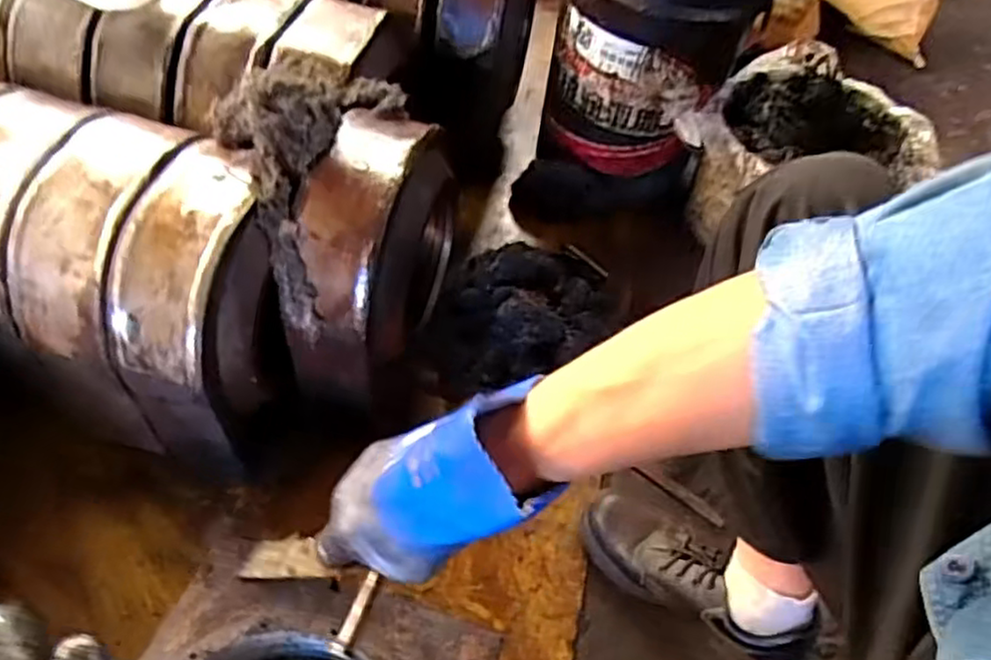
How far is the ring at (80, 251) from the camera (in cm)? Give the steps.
Edges: (158, 124), (134, 445)
True size ≈ 34.8 cm
Apparent size = √((158 - 134)² + (445 - 124)²) = 322 px
Focal length ≈ 690 px
Depth = focal length · true size / apparent size = 690 · 34.8 / 322 = 74.6 cm
